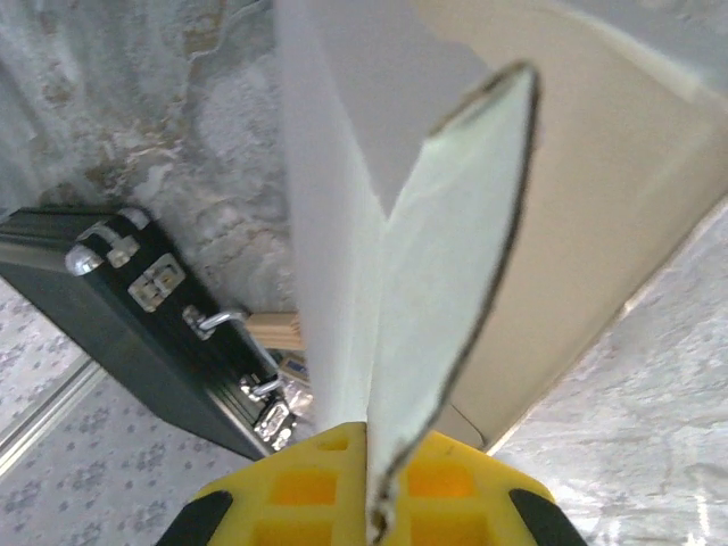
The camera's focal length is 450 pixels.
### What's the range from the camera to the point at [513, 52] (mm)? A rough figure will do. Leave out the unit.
142

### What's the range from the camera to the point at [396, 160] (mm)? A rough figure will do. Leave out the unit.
192

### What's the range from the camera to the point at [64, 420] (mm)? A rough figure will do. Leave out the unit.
717

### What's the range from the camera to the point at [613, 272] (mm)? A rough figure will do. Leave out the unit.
177

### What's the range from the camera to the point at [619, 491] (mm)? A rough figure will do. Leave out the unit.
304

